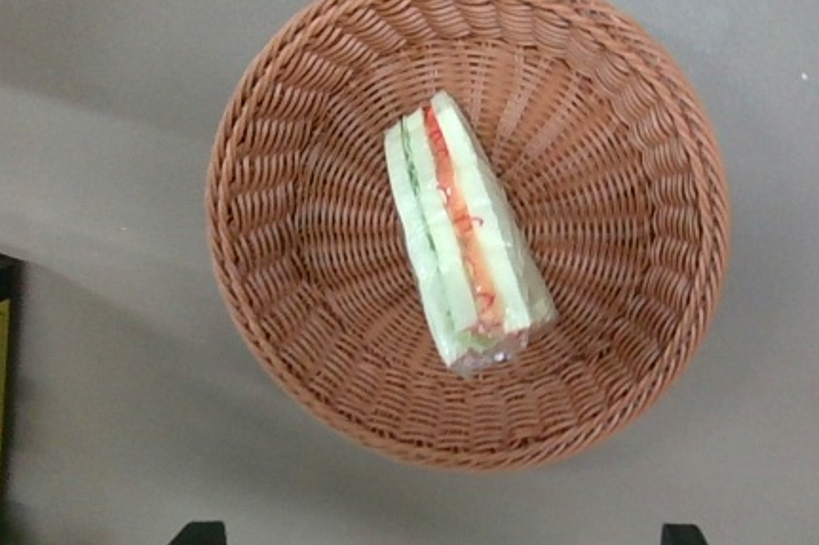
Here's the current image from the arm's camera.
Q1. As pictured, are the gripper fingers to the left or the right of the basket near (590,122)? Format: JSON
A1. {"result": "left"}

Q2. Relative to the photo, should the basket near (590,122) be pushed down or up so it arrives at the sandwich near (485,297)? Format: JSON
A2. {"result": "down"}

Q3. Would a 400mm advance of the gripper push its fingertips past the spot where they're even with the basket near (590,122)? Format: JSON
A3. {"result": true}

